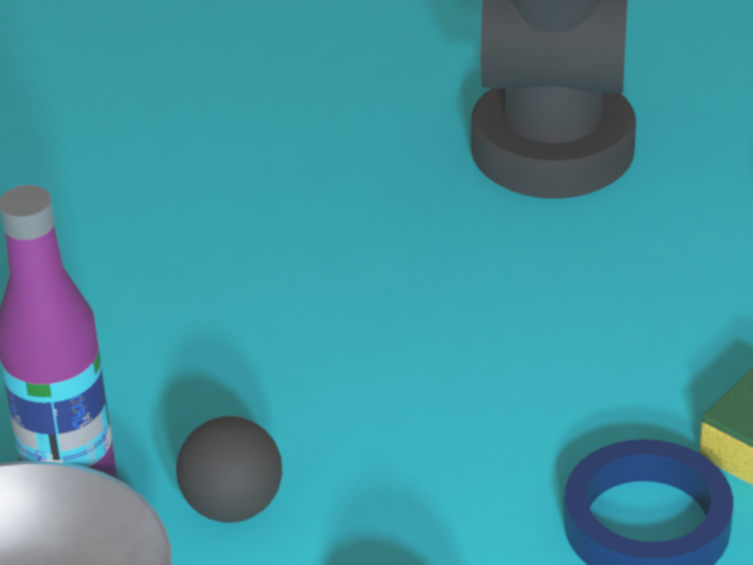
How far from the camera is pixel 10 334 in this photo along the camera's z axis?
4.387ft

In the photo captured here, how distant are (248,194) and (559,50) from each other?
26.0 cm

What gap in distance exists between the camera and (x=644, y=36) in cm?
182.8

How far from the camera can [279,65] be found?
5.942ft

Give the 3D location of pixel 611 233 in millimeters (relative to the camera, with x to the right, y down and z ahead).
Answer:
(171, -36, 1631)

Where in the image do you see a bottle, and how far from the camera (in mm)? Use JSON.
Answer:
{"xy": [49, 345], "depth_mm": 1334}

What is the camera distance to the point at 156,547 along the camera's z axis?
1.344m

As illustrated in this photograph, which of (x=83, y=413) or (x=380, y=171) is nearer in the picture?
(x=83, y=413)

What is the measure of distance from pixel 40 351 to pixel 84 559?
139 millimetres

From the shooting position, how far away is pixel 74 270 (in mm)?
1616

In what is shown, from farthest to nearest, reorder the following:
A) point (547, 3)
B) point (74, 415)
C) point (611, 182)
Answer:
1. point (611, 182)
2. point (547, 3)
3. point (74, 415)

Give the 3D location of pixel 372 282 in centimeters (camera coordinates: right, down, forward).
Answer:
(-0.3, 0.0, 159.6)

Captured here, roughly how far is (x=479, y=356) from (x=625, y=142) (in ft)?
0.761

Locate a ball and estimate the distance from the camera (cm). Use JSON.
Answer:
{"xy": [229, 469], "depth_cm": 137.2}

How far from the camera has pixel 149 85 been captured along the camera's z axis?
70.67 inches

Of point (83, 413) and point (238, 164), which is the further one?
point (238, 164)

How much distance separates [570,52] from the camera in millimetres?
1595

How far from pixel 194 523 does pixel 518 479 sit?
20.8 centimetres

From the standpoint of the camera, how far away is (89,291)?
1.597 metres
